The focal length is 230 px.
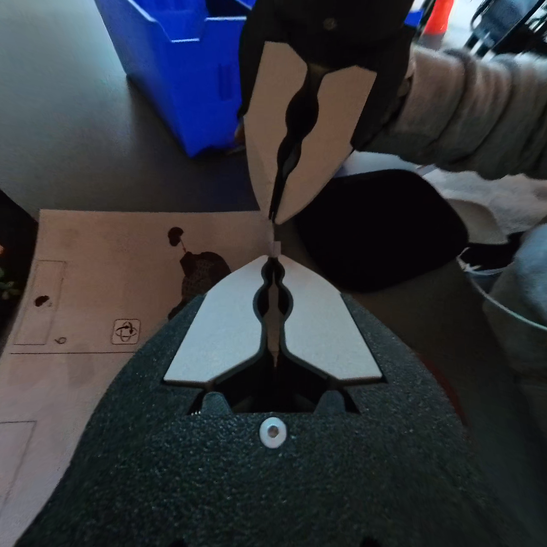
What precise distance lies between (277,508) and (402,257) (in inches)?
8.53

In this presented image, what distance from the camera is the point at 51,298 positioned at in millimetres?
158

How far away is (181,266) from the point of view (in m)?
0.19

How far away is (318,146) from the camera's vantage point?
12.0cm

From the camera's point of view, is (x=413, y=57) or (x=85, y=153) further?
(x=85, y=153)

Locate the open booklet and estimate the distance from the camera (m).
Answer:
(118, 266), 0.177 m

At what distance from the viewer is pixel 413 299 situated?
0.697ft

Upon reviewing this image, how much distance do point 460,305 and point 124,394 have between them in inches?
10.61

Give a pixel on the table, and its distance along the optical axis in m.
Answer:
(59, 133), 0.227 m

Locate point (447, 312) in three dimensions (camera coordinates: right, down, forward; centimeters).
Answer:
(16.1, 3.6, 21.2)

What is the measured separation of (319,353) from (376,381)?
0.02m

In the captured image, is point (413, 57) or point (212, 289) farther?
point (413, 57)

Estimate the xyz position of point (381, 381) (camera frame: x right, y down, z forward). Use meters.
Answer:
(0.030, 0.030, 0.064)

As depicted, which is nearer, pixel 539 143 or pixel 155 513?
pixel 155 513

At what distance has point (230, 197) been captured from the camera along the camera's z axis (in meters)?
0.23

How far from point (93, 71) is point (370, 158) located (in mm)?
361

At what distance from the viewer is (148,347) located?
7.4cm

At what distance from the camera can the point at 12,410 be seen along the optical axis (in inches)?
5.04

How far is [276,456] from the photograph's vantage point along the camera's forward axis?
4.6 centimetres
